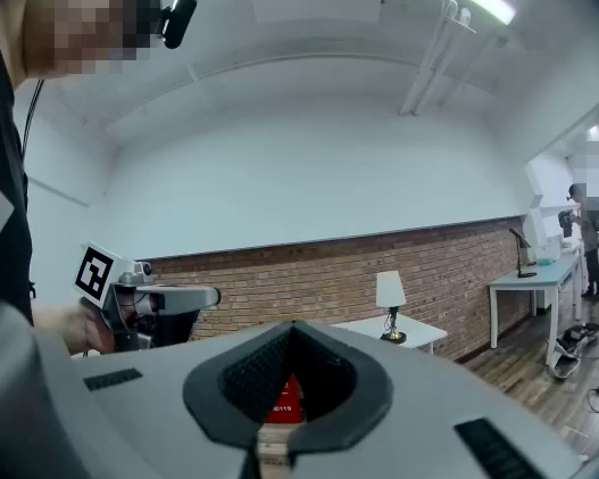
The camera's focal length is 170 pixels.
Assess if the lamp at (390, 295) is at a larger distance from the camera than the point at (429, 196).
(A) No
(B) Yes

A

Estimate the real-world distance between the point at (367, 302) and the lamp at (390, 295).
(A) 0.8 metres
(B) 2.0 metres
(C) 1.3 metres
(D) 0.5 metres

D

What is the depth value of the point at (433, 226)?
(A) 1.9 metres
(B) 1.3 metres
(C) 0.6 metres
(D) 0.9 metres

B

